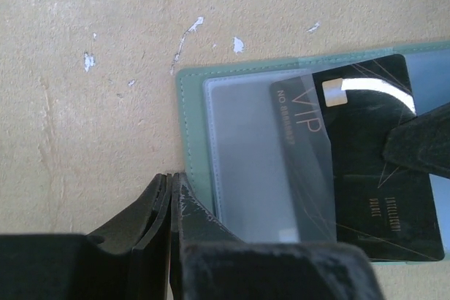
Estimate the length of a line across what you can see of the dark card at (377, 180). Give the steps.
Physical size ≈ 8.5 cm
Edges: (355, 64), (393, 260)
Apparent size = √((393 - 355)² + (260 - 64)²) = 200 px
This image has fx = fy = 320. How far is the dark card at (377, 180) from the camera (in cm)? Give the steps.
Distance = focal length × physical size / apparent size = 320 × 8.5 / 200 = 13.6 cm
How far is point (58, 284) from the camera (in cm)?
3.0
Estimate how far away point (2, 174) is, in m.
0.153
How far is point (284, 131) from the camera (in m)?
0.146
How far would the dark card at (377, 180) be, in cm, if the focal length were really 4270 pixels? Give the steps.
Distance = focal length × physical size / apparent size = 4270 × 8.5 / 200 = 181.5 cm
